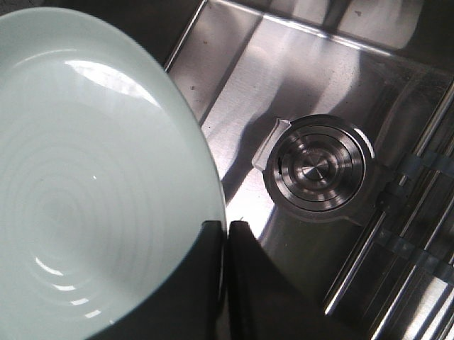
Suppose a robot must pull the round drain, not push it, so it ends up further off-centre in the image. Which side of the round drain should the gripper hold, left or right?
A: right B: left
A

Was the camera aimed too far right to have the plate at x=111, y=187 centred?
A: yes B: no
A

